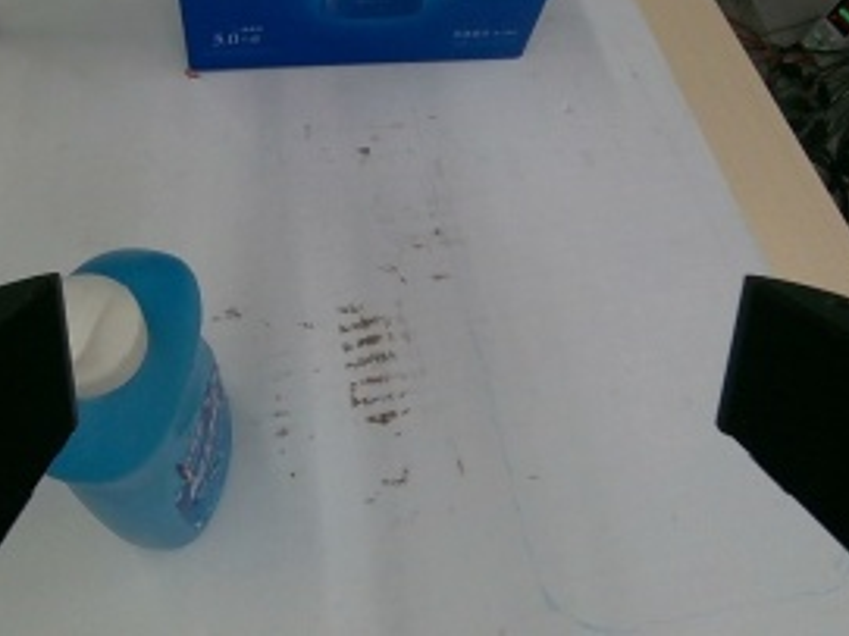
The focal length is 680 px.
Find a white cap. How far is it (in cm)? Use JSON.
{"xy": [104, 314], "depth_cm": 18.1}
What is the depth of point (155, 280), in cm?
22.6
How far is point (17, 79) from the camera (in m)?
0.469
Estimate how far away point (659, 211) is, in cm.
45.0
